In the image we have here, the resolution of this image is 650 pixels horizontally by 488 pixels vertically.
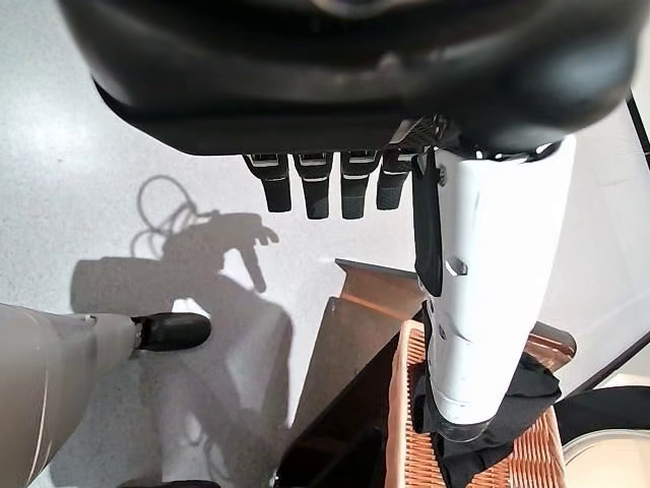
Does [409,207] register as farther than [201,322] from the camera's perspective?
Yes

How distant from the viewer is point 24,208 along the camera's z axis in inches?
21.45

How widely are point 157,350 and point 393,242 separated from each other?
1.724 ft

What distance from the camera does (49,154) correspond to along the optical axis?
0.569 metres

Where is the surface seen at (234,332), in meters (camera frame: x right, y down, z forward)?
(-0.189, 0.177, 0.624)

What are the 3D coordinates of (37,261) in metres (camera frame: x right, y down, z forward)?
(-0.485, 0.037, 0.539)

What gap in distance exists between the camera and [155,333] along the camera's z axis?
53.3cm

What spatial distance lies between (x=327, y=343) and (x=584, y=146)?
1.123 m

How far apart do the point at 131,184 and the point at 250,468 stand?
0.556 meters

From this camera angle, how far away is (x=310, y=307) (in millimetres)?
686

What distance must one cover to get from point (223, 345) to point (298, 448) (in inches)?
8.86

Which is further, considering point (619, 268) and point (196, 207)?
point (619, 268)

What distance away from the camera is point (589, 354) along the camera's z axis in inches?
38.52

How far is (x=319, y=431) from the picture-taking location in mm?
545

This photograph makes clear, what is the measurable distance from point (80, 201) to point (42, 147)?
0.111 meters

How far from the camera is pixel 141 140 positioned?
0.627 meters

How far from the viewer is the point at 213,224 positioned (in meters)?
0.649

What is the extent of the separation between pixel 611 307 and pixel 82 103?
148.4 centimetres

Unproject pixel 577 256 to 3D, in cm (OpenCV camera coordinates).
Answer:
(75.6, 5.5, 102.9)

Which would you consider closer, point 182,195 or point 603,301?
point 182,195

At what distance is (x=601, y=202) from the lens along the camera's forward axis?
112.2cm
